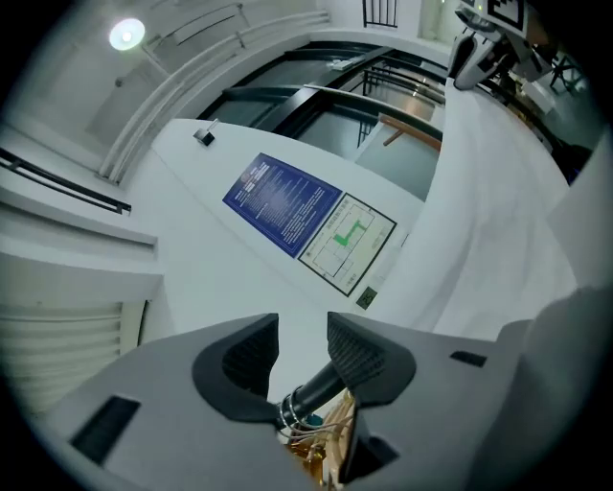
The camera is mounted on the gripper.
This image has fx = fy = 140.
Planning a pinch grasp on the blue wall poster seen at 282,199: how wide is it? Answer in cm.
That'd be about 29.3 centimetres.

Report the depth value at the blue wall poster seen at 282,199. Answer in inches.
I'd say 21.5 inches.

